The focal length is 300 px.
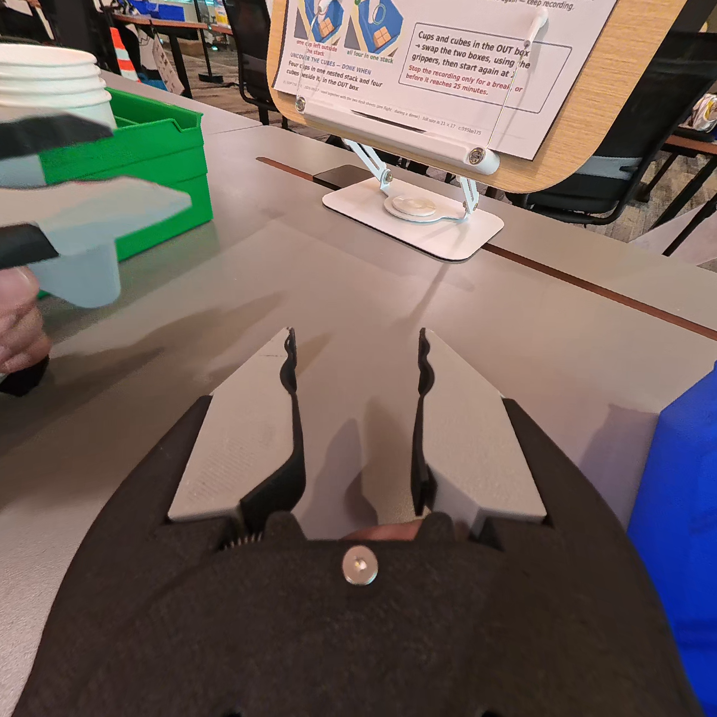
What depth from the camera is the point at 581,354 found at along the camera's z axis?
26.7 centimetres

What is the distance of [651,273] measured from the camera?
0.376 metres

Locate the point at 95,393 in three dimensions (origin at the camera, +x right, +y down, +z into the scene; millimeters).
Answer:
(-174, 23, 199)

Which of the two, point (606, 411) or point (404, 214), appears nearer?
point (606, 411)

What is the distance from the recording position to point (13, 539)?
143 millimetres

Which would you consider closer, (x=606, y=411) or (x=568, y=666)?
(x=568, y=666)

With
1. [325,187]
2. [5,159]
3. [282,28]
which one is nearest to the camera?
[5,159]

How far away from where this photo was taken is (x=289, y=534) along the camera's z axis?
5.7cm

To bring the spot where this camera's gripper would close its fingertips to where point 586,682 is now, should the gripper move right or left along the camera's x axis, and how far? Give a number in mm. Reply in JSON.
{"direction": "right", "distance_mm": 30}

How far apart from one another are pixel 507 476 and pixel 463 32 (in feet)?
1.099

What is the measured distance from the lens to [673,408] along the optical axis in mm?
211

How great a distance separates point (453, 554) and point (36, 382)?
253 millimetres

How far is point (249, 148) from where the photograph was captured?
55.3 cm

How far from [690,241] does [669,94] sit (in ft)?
3.206

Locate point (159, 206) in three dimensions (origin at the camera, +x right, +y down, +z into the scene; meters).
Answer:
(-0.094, -0.072, 0.143)

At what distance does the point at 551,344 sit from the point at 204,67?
7193mm

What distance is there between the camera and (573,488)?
0.066 metres

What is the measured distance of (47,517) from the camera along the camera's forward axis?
0.150m

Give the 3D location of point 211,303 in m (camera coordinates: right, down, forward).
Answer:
(-0.130, -0.048, 0.266)

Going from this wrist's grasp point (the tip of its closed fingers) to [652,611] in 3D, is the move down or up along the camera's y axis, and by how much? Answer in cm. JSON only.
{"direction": "down", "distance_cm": 5.5}

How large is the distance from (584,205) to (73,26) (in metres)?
2.608

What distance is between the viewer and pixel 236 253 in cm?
32.3

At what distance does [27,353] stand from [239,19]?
310.0 centimetres

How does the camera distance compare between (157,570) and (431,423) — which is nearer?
(157,570)

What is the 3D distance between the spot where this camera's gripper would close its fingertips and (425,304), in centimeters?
15.9

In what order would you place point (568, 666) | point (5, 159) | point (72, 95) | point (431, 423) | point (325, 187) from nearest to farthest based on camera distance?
point (568, 666), point (431, 423), point (5, 159), point (72, 95), point (325, 187)

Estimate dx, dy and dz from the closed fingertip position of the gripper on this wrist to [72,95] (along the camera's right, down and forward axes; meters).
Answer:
(-0.230, -0.198, 0.090)
